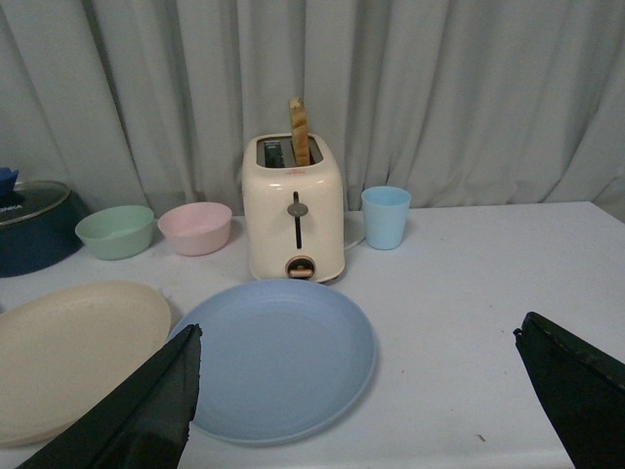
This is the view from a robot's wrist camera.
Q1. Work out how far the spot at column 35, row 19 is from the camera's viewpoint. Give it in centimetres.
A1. About 52.4 centimetres.

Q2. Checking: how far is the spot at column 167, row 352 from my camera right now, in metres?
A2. About 0.084 metres.

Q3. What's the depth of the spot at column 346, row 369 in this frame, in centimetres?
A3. About 41.0 centimetres.

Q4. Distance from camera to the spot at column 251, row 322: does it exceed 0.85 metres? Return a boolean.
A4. False

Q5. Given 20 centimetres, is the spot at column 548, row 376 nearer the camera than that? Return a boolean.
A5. True

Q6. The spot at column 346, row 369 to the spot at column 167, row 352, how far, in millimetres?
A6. About 352 millimetres.

